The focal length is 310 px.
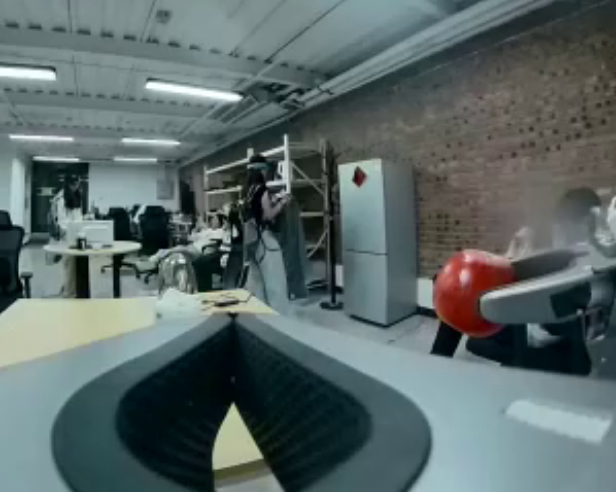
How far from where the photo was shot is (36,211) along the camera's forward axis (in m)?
4.11

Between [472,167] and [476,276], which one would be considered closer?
[476,276]

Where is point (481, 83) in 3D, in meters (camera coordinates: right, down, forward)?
(1.595, -1.322, 2.440)

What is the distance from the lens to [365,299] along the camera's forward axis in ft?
9.92

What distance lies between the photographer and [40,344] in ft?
2.22

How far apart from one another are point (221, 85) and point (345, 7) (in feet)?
7.23

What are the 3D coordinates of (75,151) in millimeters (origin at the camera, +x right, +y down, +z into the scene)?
(-3945, -1488, 4160)

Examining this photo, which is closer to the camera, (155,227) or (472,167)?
(472,167)

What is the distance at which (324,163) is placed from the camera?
12.946 ft

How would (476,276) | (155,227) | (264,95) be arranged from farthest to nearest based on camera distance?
1. (155,227)
2. (264,95)
3. (476,276)

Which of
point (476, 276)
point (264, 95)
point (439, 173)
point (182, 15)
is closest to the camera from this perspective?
point (476, 276)

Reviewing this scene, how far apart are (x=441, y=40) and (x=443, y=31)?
0.14 m

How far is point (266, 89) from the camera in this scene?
398.2 cm

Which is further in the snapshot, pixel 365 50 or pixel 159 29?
pixel 365 50

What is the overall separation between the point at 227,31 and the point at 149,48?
83.3 centimetres

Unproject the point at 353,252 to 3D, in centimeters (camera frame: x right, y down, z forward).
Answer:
(43.0, 6.3, 305.5)

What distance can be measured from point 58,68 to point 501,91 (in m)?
4.71

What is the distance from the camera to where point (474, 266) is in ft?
0.92

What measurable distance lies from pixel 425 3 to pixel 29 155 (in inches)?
246.37

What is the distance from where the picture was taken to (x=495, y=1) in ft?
5.74

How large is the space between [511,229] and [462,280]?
273.7 centimetres

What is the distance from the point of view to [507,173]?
2458 mm

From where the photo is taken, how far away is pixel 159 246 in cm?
461.8
